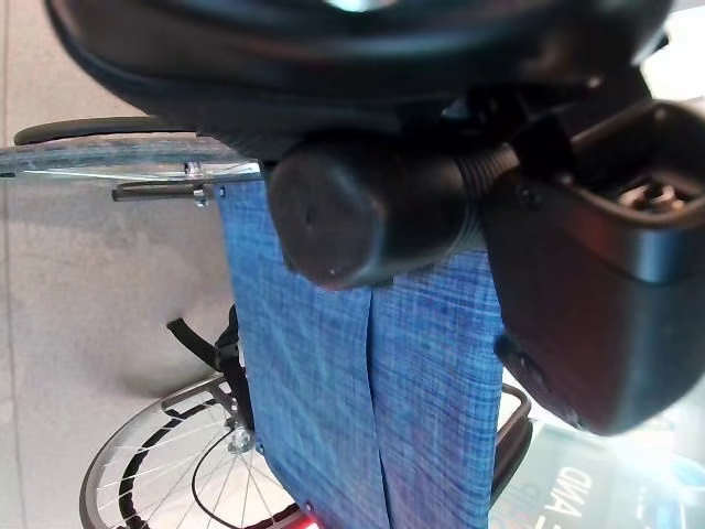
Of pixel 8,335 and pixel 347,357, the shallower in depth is pixel 347,357.
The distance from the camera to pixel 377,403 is twenty-five centimetres.
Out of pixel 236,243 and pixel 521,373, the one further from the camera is pixel 236,243.
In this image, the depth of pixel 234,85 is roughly five centimetres.
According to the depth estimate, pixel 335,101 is six centimetres from the camera.
